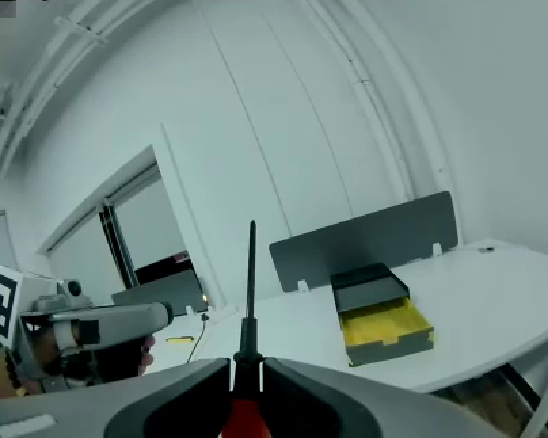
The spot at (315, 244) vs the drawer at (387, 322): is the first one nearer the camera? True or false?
false
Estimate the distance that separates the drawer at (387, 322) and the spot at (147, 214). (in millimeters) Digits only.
1567
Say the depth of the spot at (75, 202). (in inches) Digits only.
50.3
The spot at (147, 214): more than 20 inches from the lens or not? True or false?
true
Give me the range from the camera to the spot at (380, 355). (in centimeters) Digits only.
35.9
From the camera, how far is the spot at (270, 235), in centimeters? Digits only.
102.2
